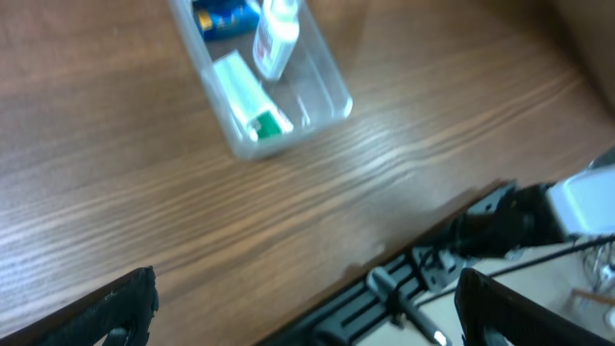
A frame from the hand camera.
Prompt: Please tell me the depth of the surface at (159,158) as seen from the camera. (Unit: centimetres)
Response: 35.4 centimetres

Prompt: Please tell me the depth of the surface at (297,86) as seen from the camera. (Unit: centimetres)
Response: 42.9 centimetres

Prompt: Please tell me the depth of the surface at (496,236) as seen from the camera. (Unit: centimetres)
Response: 34.8 centimetres

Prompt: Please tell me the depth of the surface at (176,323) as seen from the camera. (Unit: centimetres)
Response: 32.3 centimetres

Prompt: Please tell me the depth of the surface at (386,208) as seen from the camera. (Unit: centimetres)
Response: 43.3 centimetres

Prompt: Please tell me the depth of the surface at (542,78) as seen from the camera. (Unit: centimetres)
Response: 60.6 centimetres

